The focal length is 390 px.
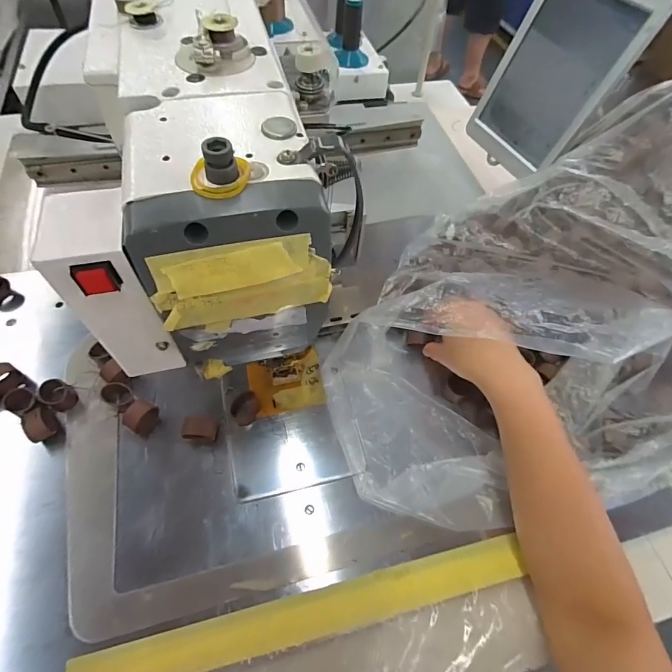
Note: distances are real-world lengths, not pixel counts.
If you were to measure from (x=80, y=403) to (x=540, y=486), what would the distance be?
44.1 centimetres

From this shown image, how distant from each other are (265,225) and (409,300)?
0.609 ft

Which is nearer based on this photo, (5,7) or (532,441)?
(532,441)

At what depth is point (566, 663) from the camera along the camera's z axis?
289mm

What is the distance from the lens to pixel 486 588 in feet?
1.114

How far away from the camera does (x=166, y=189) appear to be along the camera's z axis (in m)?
0.209

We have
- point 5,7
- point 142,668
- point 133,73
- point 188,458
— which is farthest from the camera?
point 5,7

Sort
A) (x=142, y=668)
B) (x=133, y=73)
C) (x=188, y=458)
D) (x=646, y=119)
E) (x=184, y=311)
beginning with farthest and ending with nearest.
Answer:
(x=646, y=119)
(x=188, y=458)
(x=142, y=668)
(x=133, y=73)
(x=184, y=311)

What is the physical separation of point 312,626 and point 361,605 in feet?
0.143

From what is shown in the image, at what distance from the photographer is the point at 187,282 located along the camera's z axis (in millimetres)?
225

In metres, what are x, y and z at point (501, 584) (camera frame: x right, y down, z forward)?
(0.143, 0.215, 0.341)

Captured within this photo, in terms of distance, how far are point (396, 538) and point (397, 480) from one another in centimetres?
5.1

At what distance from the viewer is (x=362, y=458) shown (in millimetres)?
394

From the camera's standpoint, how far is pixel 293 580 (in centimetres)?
34.1

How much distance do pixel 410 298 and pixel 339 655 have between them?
0.992 ft

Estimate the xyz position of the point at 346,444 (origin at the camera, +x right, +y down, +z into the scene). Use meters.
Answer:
(0.011, 0.110, 0.400)

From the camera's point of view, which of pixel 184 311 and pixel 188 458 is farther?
pixel 188 458

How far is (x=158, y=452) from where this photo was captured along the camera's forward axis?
0.383 metres

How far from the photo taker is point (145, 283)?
21.8 cm

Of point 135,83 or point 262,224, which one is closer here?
point 262,224

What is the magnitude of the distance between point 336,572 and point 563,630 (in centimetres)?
17.8

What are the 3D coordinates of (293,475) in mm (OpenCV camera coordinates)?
(-41, 136, 383)

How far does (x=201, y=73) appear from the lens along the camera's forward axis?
26.9 cm
